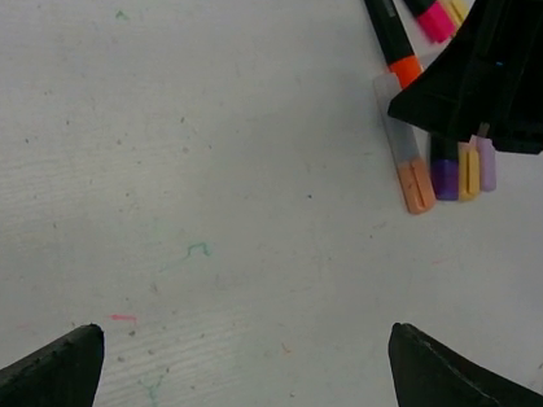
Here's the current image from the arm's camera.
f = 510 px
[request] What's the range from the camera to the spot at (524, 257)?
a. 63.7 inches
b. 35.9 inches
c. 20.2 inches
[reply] c
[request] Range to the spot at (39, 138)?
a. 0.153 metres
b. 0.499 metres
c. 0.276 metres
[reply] c
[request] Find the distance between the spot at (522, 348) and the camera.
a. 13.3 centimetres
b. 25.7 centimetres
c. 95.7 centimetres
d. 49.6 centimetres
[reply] d
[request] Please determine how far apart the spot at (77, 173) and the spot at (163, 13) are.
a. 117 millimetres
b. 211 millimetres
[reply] a
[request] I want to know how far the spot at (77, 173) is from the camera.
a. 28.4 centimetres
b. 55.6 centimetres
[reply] a
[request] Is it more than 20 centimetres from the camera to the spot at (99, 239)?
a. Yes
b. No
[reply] a
